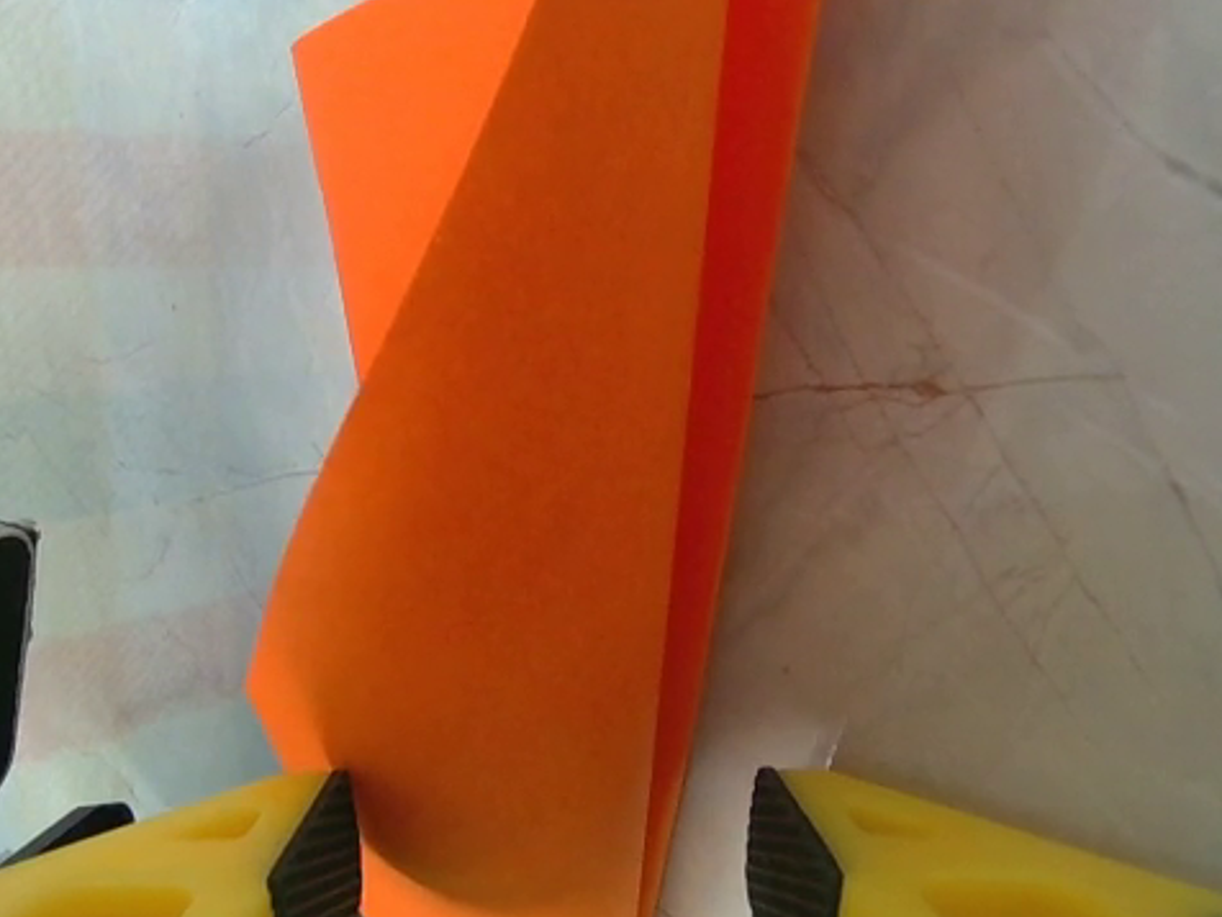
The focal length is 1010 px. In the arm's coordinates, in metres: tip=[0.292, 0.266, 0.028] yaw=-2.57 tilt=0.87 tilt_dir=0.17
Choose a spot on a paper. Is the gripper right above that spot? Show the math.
Paper: at (550, 463)
Going straight down, the gripper lands at: (553, 821)
Offset right in the picture ≈ 0.006 m
Offset up in the picture ≈ 0.034 m
Picture right, in the arm's axes = (cos(yaw), sin(yaw)) = (cos(-2.57), sin(-2.57)) = (-0.841, -0.541)
Picture up, in the arm's axes = (-sin(yaw), cos(yaw)) = (0.541, -0.841)
Move = offset right · picture right + offset up · picture up = 0.006 · (-0.841, -0.541) + 0.034 · (0.541, -0.841) = (0.013, -0.032) m
Target = tip + move = (0.292, 0.266) + (0.013, -0.032) = (0.305, 0.234) m
Distance to move = √(0.013² + (-0.032)²) = 0.035 m
Lined up (within 0.02 m)? 0.035 ≥ 0.02, so no
